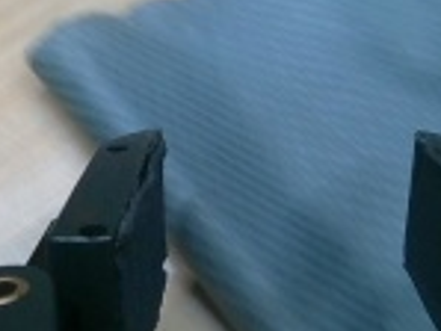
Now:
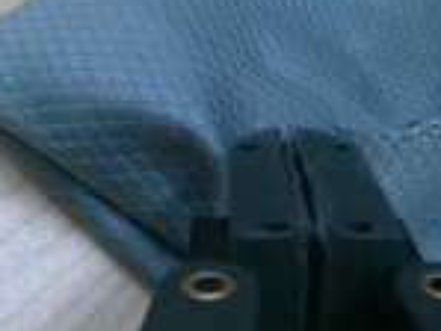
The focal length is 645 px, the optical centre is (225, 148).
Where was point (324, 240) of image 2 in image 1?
on the gripper
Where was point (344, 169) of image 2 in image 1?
on the gripper
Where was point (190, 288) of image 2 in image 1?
on the gripper
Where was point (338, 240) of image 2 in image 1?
on the gripper
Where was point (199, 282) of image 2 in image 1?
on the gripper
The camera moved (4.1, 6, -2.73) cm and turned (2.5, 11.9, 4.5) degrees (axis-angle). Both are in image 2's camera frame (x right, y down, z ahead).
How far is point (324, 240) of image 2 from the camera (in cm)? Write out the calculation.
In image 1: it moves with the camera, so can't triangulate
Depth ≈ 7.9 cm
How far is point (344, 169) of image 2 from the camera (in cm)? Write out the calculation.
In image 1: it moves with the camera, so can't triangulate
Depth ≈ 9.0 cm
